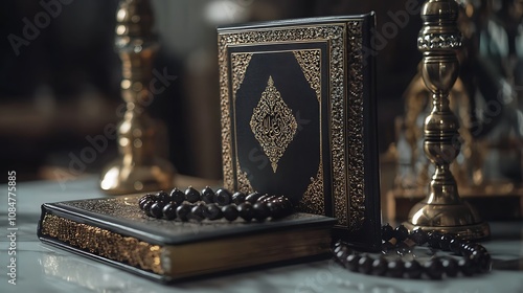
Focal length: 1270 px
What's the distance from my viewpoint to the beads draped over book near (213, 205)? No need to be exact. Spell it out. One hundred one centimetres.
Compared with pixel (149, 138), is pixel (281, 154) closer to the camera? Write 1 for yes and 0 for no. 1
From the camera's viewpoint, is pixel (502, 91) closer in than pixel (427, 39)? Write 1 for yes and 0 for no. 0
